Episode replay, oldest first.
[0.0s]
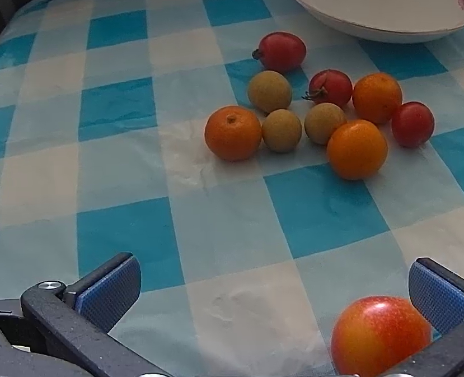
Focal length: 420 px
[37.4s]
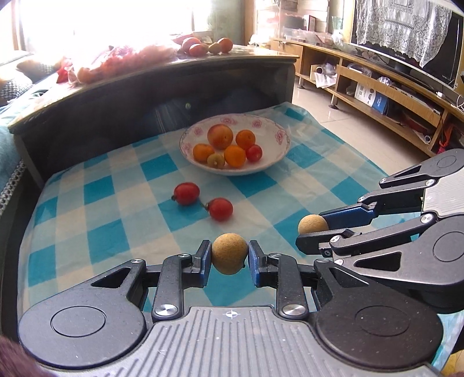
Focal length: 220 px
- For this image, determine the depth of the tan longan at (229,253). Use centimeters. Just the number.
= 14.0
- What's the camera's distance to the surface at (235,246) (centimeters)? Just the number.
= 14.2
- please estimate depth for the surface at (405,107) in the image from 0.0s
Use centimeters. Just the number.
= 24.1
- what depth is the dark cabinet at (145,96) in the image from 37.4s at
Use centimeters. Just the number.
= 35.2
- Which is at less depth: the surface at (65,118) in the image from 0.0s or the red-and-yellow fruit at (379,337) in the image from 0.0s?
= red-and-yellow fruit at (379,337) in the image from 0.0s
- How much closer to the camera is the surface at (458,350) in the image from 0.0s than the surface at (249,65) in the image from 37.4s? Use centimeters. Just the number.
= 33.0
